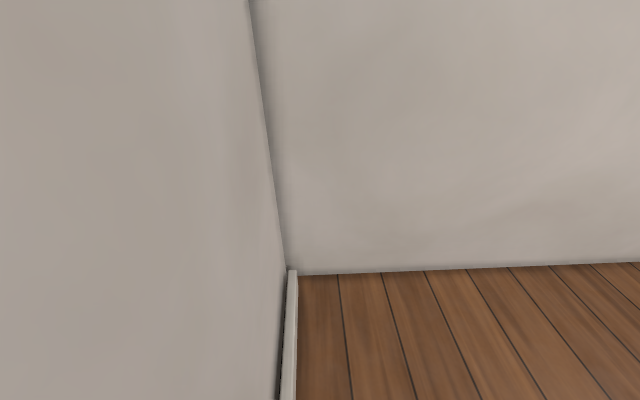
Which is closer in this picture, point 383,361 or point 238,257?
point 238,257

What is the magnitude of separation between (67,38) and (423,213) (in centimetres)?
66.3

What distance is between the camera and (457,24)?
388mm

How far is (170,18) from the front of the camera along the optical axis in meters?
0.150

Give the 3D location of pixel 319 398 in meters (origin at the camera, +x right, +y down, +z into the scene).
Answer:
(-0.001, 0.432, 0.531)

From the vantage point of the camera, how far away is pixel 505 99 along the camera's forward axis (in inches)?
18.29

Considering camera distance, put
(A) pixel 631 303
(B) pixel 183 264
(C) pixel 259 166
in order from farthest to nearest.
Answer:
1. (A) pixel 631 303
2. (C) pixel 259 166
3. (B) pixel 183 264

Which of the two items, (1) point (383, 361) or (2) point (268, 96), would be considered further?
(1) point (383, 361)

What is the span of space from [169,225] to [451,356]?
2.335 ft

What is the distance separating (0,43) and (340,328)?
71.1 cm

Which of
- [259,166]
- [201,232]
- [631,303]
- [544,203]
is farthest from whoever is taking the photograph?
[631,303]

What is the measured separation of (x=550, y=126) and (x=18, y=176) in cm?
72.4

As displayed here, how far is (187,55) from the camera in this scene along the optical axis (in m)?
0.170

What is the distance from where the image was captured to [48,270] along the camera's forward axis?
76mm

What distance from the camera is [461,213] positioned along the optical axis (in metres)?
0.643

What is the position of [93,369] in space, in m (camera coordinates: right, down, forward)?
(-0.084, 0.063, 0.091)

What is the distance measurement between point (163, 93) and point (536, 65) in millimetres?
581

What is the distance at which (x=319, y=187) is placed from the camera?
0.569 m

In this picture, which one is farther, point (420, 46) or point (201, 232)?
point (420, 46)

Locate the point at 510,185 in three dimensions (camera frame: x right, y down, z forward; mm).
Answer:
(463, -35, 593)

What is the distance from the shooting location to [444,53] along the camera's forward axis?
0.412m

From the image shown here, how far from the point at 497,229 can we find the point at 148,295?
0.815m

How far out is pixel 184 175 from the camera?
0.161 meters
